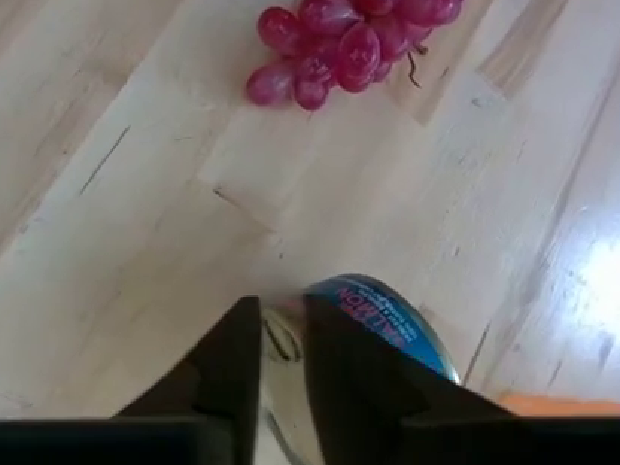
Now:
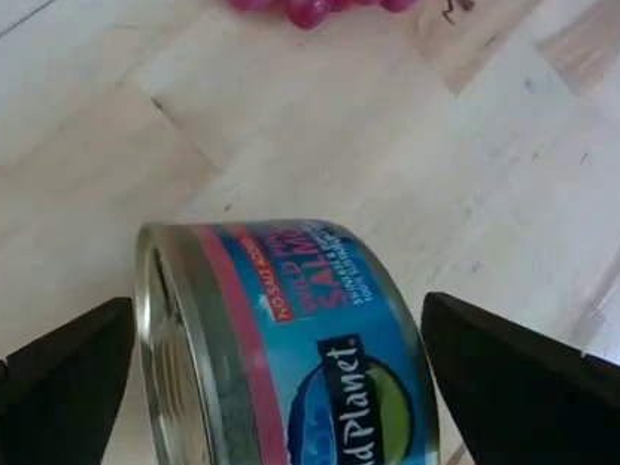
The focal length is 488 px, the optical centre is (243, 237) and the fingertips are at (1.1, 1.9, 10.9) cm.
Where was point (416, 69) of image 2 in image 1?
[393, 113]
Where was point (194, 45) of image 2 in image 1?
[232, 139]
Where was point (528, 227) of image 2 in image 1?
[489, 211]
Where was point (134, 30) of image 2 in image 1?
[190, 139]
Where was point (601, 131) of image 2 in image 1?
[533, 122]
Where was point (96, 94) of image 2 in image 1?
[174, 195]
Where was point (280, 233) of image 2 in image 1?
[351, 302]
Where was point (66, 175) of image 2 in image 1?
[168, 260]
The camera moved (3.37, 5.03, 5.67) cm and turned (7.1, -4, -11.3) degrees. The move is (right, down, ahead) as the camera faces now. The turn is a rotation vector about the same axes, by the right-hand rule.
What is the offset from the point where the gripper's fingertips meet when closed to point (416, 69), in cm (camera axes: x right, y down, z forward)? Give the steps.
In image 1: (393, 113)
Lens distortion: small
Corrected for the turn = (393, 113) rotated by (-7.1, 4, 11.3) degrees = (443, 208)
Shift in y = 208 - 69 = 139 px
Pixels from centre = 208 - 237 = -29 px
Depth = (focal length · move down - pixels from centre · move ahead) / shift = (488 · 5.03 - (-29) · 5.67) / 139 = (2454.64 - (-164.43)) / 139 = 2619.07 / 139 = 18.8 cm
Right of the camera = (x - centre x) · depth / focal length = (416 - 243) · 18.8 / 488 = 6.7 cm
Down from the camera = (y - centre y) · depth / focal length = (69 - 237) · 18.8 / 488 = -6.5 cm
From the fingertips = (right, down, depth) - fingertips = (6.7, -6.5, 18.8) - (1.1, 1.9, 10.9) = (5.6, -8.4, 7.9) cm
Between the fingers? no
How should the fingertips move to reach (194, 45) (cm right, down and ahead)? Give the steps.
In image 1: (232, 139)
Lens distortion: small
Corrected for the turn = (232, 139) rotated by (-7.1, 4, 11.3) degrees = (279, 203)
Shift in y = 203 - 45 = 158 px
Pixels from centre = 203 - 237 = -34 px
Depth = (focal length · move down - pixels from centre · move ahead) / shift = (488 · 5.03 - (-34) · 5.67) / 158 = (2454.64 - (-192.78)) / 158 = 2647.42 / 158 = 16.8 cm
Right of the camera = (x - centre x) · depth / focal length = (194 - 243) · 16.8 / 488 = -1.7 cm
Down from the camera = (y - centre y) · depth / focal length = (45 - 237) · 16.8 / 488 = -6.6 cm
From the fingertips = (right, down, depth) - fingertips = (-1.7, -6.6, 16.8) - (1.1, 1.9, 10.9) = (-2.8, -8.5, 5.9) cm
Between the fingers? no
